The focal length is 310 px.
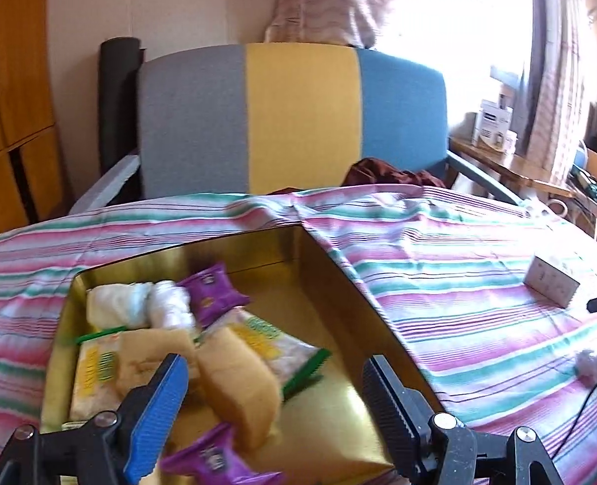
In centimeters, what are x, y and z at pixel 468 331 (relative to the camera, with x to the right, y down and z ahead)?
(19.5, 9.4, 29.6)

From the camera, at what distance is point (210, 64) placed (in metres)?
0.865

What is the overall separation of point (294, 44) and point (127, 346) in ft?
3.406

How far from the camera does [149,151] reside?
0.916 meters

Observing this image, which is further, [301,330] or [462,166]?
[462,166]

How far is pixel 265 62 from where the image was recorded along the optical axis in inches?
34.90

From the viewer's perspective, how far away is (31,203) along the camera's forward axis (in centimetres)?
81.4

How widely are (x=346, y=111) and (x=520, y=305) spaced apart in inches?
32.42

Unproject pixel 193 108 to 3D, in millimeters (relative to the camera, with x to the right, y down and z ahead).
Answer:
(-334, -449, 893)

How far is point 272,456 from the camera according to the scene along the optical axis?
0.596 feet

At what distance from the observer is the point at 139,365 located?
0.663 ft

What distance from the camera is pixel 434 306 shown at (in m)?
0.328

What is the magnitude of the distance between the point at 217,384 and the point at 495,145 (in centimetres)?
147.9

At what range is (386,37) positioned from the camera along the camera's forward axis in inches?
38.81

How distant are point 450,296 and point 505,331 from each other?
0.284ft

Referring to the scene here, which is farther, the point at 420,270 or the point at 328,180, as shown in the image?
the point at 328,180

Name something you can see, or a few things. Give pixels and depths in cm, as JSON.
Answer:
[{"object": "cluttered desk", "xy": [524, 167], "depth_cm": 107.5}, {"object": "gold-lined tin", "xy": [328, 276], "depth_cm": 31.3}, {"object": "dark red cloth", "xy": [386, 175], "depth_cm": 76.4}]

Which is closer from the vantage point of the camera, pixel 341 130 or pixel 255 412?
pixel 255 412
